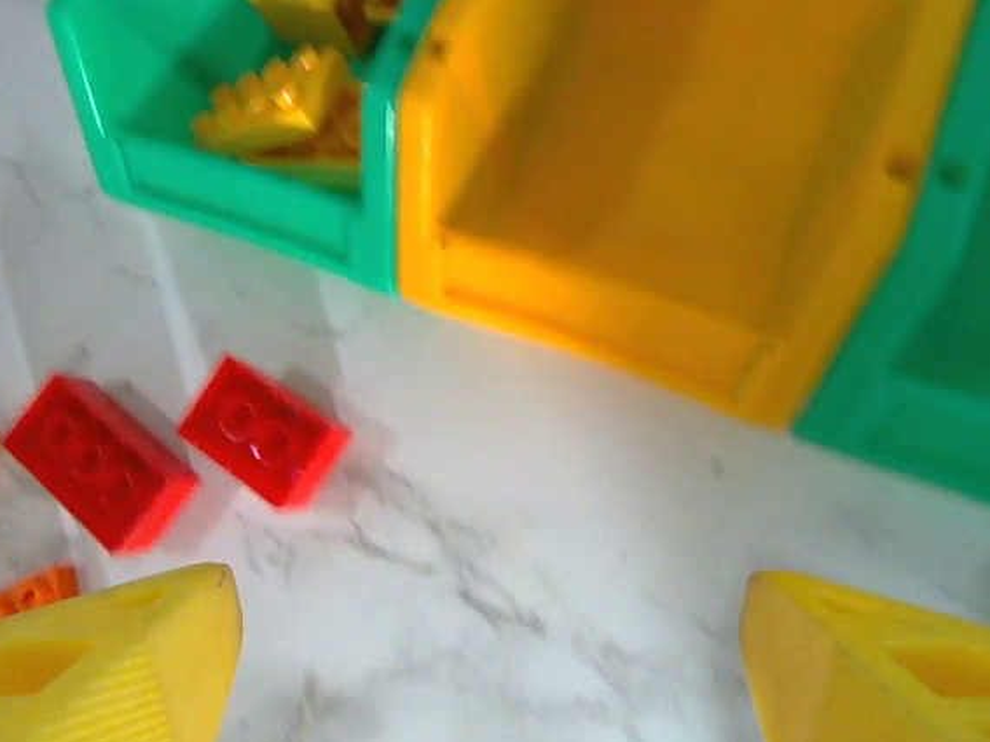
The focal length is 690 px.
Prompt: Before grasping the yellow-orange bin seen at column 680, row 144, should you move the gripper right? Yes or no?
Response: Yes.

Prompt: how far is the yellow-orange bin seen at column 680, row 144 in front of gripper along the direction its pointing
Response: 18 cm forward.

Prompt: Gripper vs the yellow-orange bin seen at column 680, row 144 in the camera picture: move up or move down to point straight at it?
Response: Direction: up.

